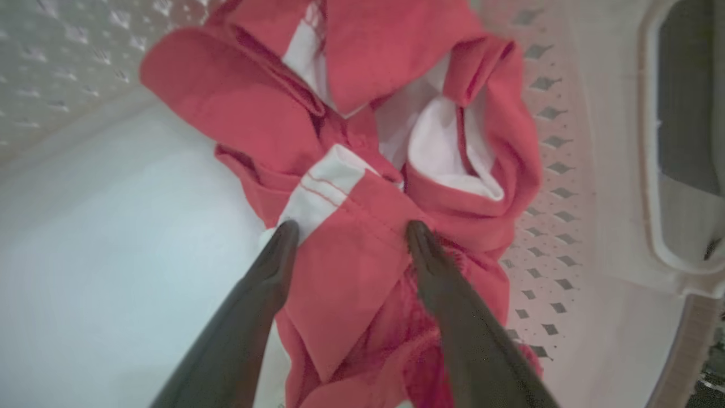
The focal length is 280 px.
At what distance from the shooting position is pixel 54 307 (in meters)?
0.12
